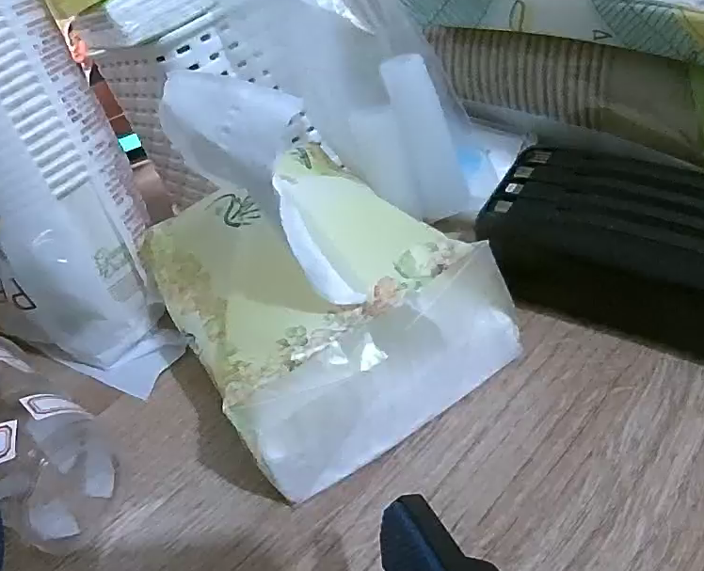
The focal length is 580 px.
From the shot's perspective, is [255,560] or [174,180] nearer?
[255,560]

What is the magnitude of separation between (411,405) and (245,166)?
0.09 metres

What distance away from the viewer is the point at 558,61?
22.7 cm

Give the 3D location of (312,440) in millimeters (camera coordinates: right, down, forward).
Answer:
(-10, 43, 160)

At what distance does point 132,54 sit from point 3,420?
0.15 meters

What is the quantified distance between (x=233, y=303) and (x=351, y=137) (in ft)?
0.33

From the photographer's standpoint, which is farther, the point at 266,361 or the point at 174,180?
the point at 174,180

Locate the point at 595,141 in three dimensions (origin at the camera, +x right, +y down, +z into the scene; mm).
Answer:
(106, -61, 226)

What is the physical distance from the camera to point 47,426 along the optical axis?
16.5cm

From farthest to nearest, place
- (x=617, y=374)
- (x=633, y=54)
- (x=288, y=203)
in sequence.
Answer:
(x=633, y=54) → (x=617, y=374) → (x=288, y=203)

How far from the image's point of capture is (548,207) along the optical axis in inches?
7.87

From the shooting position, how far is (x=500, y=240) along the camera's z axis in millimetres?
200

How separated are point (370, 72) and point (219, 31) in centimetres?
6.3

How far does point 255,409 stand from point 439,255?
2.59 inches

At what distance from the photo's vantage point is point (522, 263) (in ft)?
0.65

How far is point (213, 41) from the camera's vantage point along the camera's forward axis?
8.65 inches

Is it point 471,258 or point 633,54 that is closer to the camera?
point 471,258

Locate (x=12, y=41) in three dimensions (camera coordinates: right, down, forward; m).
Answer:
(-0.119, -0.096, 0.176)

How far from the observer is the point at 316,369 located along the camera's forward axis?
153mm

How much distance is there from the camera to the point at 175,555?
164 mm

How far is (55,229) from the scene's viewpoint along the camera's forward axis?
0.674ft

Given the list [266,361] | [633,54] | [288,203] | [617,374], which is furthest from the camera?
[633,54]
